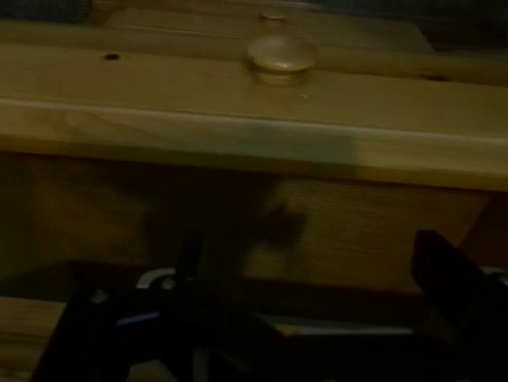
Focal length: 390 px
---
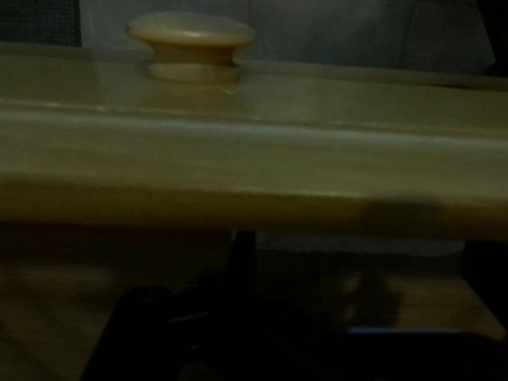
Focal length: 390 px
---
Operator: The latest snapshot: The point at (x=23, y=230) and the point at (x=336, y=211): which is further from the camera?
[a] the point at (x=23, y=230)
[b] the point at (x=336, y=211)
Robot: a
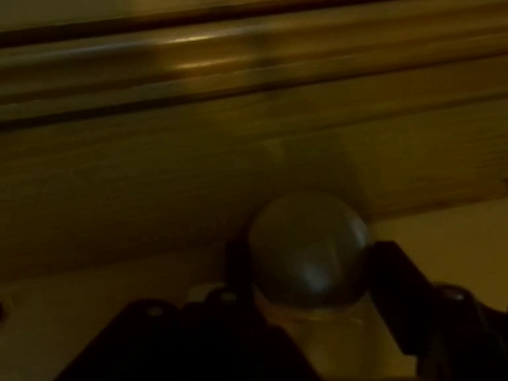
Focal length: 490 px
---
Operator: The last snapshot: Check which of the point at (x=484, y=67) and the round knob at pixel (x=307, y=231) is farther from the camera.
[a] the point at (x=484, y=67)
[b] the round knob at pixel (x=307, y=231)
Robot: a
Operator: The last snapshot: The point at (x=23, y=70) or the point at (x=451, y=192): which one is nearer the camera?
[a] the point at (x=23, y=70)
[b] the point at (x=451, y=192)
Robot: a
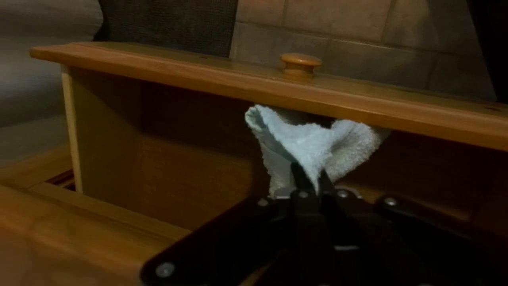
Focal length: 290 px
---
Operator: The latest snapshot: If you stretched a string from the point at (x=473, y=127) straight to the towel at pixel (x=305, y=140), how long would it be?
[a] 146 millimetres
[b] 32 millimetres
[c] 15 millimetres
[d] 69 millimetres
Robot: a
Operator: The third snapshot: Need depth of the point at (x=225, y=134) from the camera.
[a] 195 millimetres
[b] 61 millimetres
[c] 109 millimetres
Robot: a
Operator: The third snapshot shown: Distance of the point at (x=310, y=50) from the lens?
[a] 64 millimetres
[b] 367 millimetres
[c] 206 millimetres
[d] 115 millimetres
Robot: c
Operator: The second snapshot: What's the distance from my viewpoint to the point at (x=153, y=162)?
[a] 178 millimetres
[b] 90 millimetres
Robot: b
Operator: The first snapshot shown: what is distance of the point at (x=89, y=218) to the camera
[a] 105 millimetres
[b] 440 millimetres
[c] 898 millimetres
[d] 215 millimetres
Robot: b
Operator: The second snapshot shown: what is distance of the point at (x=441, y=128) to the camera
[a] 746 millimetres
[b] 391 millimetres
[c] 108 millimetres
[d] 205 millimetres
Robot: c
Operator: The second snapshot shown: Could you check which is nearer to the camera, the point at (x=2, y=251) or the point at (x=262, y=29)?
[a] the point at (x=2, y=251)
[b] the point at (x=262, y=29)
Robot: a
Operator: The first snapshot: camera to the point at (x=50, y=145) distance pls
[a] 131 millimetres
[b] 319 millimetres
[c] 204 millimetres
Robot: c
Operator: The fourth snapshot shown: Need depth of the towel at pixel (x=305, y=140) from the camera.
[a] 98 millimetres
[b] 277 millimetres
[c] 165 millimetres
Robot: c
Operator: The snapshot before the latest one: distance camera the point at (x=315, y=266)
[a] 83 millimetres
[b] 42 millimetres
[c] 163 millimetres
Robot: c
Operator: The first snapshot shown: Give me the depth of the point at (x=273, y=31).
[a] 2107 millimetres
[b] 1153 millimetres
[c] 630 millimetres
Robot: c
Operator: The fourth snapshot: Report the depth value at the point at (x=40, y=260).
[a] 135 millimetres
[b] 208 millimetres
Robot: b
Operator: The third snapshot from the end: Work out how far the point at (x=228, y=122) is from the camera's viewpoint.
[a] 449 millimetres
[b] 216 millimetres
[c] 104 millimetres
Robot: c
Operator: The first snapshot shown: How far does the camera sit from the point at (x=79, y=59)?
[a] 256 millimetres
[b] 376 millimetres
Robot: a
